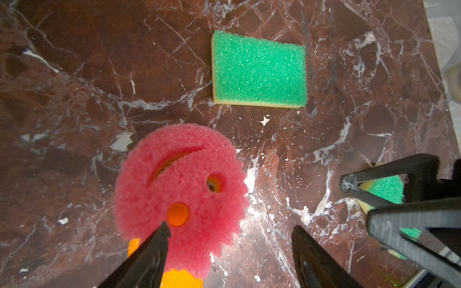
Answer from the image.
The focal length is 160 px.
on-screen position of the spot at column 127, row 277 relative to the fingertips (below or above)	below
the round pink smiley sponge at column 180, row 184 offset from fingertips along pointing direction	32 millimetres
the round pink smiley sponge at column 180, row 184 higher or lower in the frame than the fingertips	higher
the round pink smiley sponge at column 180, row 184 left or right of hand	left
